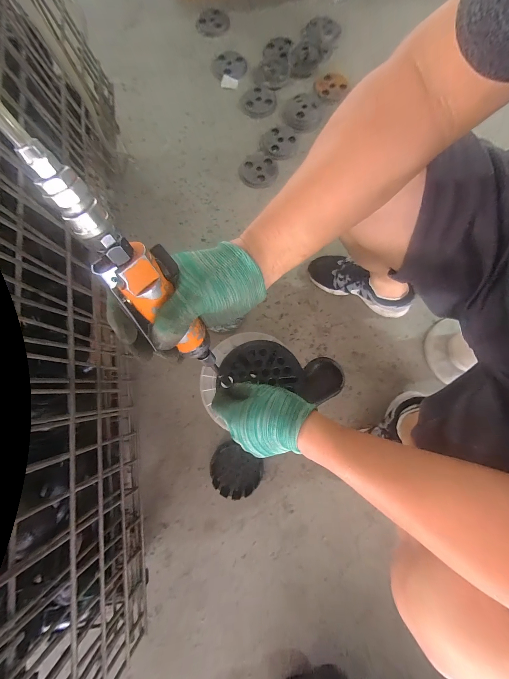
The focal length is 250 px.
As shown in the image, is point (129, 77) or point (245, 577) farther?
point (129, 77)

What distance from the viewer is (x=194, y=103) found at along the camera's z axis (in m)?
0.867

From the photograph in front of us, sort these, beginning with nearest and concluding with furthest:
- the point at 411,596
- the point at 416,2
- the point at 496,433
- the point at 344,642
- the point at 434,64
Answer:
the point at 434,64
the point at 411,596
the point at 496,433
the point at 344,642
the point at 416,2

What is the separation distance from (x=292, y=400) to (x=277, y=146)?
0.864 meters

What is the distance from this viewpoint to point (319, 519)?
63.3cm

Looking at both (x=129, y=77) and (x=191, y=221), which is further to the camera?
(x=129, y=77)

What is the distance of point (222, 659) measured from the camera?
580 millimetres

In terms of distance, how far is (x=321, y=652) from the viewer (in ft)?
1.855

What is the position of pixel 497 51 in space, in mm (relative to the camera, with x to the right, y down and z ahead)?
(168, -199, 174)

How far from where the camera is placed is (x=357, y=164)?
23.1cm

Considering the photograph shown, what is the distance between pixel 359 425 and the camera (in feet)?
2.189

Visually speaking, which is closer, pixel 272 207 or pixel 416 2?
pixel 272 207

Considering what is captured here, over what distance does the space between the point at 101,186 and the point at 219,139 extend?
446mm

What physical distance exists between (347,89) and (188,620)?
157.1 centimetres

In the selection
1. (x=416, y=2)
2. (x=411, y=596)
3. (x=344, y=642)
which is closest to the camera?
(x=411, y=596)

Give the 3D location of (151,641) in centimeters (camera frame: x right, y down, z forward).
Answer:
(-23.8, 69.8, 58.4)

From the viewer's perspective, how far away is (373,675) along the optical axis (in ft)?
1.795

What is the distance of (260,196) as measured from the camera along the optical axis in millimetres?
808

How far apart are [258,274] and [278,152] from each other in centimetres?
79.9

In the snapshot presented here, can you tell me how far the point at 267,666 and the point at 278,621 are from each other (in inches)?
3.60

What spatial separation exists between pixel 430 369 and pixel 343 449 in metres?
0.572

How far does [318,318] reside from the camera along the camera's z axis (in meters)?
0.731

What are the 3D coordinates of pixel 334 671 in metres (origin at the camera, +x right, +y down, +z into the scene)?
(0.175, 0.729, 0.555)
